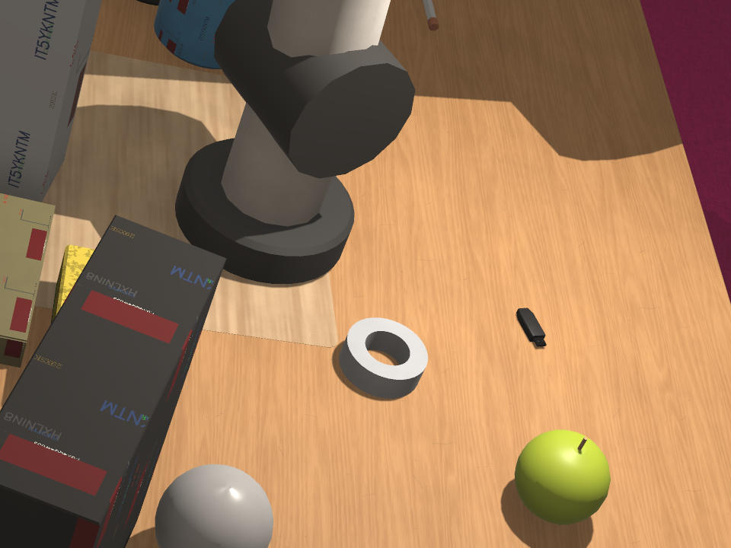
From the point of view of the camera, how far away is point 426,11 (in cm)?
142.4

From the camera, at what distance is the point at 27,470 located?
642 mm

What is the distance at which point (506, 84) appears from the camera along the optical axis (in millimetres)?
1384

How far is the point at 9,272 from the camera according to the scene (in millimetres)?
992

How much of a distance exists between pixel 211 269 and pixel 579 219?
1.846 feet

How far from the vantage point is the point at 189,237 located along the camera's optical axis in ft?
3.59

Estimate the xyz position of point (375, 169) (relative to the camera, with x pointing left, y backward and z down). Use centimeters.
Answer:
(-0.8, -123.3, -8.2)

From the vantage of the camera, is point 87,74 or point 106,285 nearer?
point 106,285

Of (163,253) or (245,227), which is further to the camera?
(245,227)

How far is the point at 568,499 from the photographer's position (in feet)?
3.20

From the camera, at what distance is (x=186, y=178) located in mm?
1100

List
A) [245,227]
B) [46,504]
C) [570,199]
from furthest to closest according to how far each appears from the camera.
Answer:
[570,199], [245,227], [46,504]

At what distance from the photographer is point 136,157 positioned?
115.2cm

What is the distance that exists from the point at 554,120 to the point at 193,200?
1.339ft

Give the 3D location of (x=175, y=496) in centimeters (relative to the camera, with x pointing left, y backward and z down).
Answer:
(10.5, -86.4, 12.3)

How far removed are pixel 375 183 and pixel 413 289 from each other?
11.7 centimetres

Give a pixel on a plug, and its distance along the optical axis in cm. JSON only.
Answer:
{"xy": [531, 326], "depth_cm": 113.9}

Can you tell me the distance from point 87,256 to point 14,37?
146 millimetres
